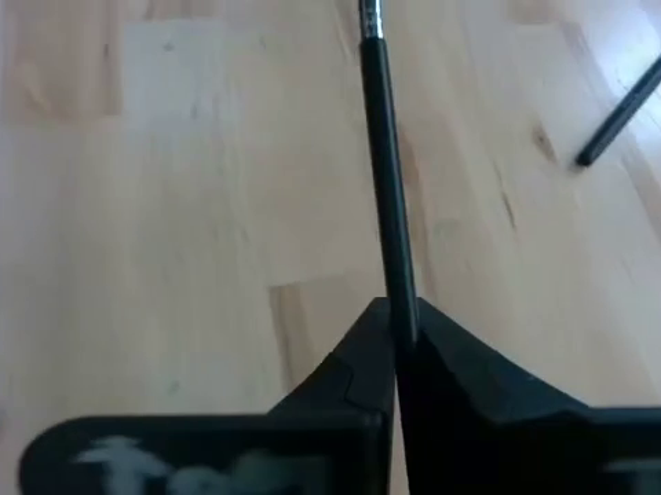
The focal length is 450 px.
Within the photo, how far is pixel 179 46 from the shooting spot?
0.635 feet

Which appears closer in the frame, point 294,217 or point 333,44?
point 294,217

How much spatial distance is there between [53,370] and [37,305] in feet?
0.07

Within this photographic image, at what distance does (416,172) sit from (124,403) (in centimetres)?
13.1

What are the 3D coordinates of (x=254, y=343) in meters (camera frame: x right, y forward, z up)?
(-0.025, 0.152, -0.032)

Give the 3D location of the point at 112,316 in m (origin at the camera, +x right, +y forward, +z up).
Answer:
(-0.071, 0.152, -0.023)

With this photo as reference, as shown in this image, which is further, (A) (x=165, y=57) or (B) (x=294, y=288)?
(A) (x=165, y=57)

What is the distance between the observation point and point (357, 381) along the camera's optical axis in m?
0.07

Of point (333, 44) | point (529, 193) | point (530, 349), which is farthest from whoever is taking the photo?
point (333, 44)

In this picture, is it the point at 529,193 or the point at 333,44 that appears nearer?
the point at 529,193

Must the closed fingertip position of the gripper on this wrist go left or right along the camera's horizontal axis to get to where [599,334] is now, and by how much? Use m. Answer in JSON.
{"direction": "right", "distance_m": 0.083}

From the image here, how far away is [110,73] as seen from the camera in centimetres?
18.6

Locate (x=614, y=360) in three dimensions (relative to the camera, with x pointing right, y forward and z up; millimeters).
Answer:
(105, 158, -42)

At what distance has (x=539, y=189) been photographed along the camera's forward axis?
0.18 meters

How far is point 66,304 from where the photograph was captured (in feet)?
0.50

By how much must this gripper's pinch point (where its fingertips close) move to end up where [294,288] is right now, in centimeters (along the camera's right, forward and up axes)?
(-3.1, 5.2, 0.3)

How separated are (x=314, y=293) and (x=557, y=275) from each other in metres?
0.09

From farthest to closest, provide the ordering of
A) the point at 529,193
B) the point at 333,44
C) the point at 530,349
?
the point at 333,44 > the point at 529,193 > the point at 530,349

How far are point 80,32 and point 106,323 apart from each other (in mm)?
125

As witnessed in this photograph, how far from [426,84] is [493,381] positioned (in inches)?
6.37

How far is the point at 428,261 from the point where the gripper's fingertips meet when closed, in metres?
0.06

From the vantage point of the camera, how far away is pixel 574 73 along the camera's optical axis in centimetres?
20.6

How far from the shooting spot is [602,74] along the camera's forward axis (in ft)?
0.68

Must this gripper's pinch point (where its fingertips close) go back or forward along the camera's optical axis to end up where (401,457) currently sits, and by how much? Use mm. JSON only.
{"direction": "forward", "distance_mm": 33}

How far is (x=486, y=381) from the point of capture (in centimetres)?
6.5

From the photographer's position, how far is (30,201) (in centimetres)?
16.5
